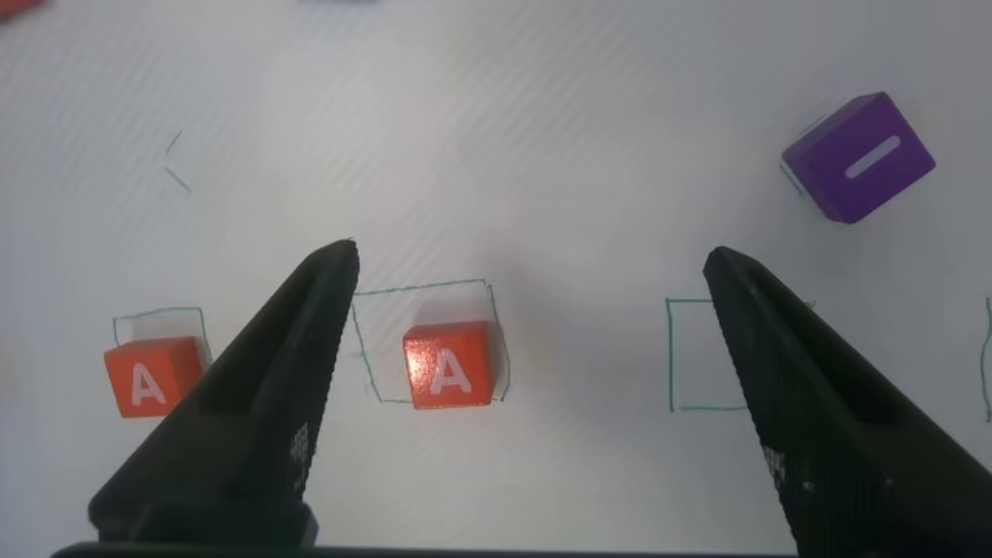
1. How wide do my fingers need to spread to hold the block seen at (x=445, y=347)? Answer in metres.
About 0.030 m.
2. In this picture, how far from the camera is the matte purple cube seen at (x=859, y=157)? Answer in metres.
About 0.156 m.
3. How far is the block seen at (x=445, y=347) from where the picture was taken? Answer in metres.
About 0.186 m.
